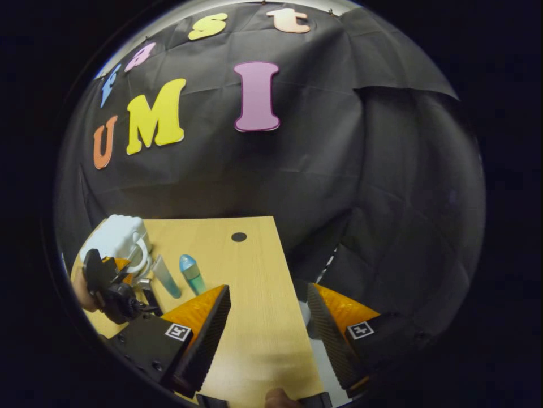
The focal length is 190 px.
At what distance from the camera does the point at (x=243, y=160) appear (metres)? About 0.639 m.
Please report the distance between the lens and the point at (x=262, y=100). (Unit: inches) About 21.3 in.
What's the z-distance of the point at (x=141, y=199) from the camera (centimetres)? About 65.7 cm.
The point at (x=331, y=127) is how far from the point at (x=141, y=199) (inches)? About 35.4 in.
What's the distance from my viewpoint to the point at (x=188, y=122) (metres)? About 0.549 m.
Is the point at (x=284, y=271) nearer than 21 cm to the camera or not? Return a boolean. False
